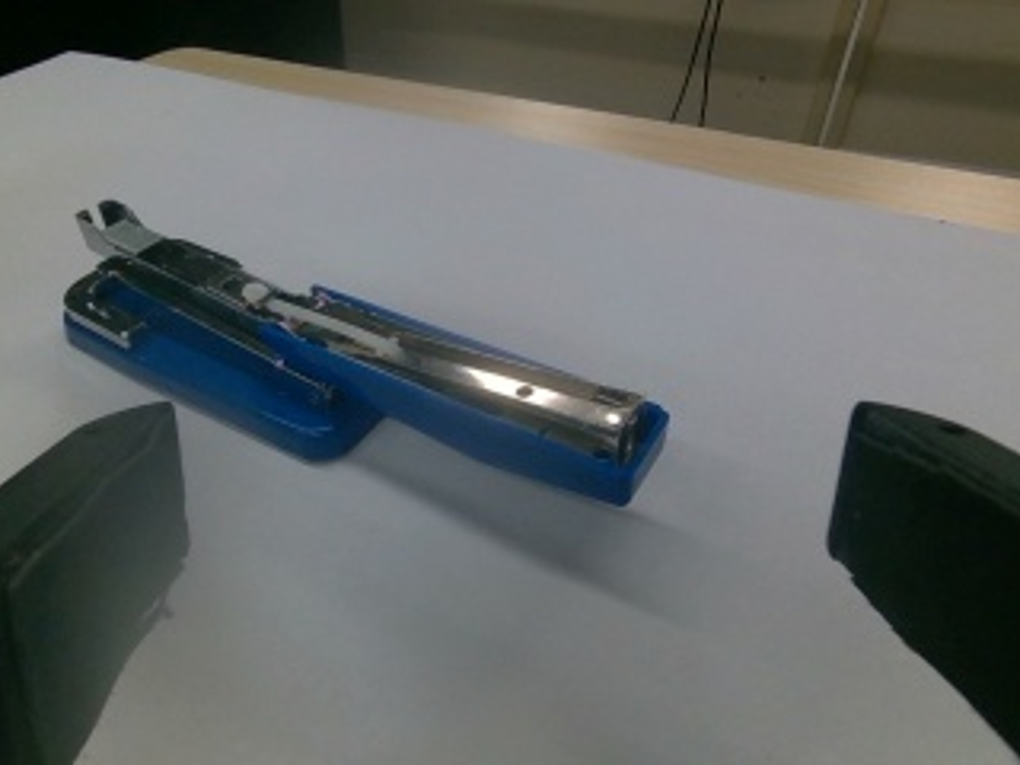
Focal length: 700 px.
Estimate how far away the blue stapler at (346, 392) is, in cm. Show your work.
True size ≈ 4.7 cm
Edge pixels: (322, 458), (379, 306)
Size in pixels = √((379 − 322)² + (458 − 306)²) = 162 px
Depth = focal length × true size ÷ size in pixels = 700 × 4.7 ÷ 162 = 20.3 cm
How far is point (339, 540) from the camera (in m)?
0.180
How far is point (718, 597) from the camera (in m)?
0.161
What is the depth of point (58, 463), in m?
0.075
